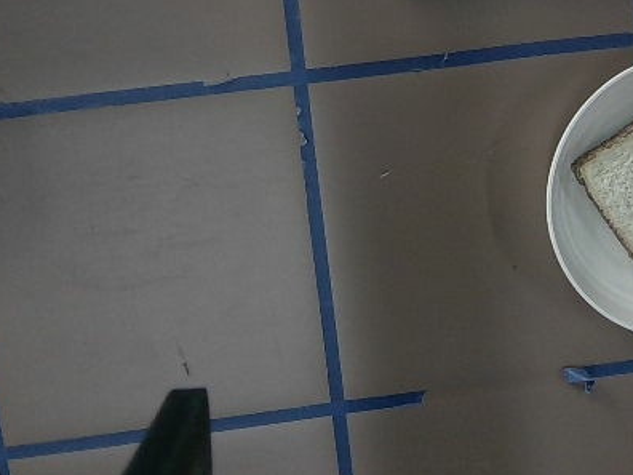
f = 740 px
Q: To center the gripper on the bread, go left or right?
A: right
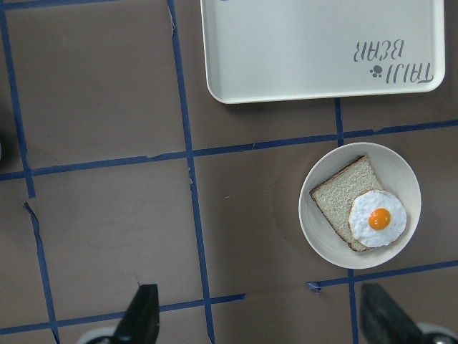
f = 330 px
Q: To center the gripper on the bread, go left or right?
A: right
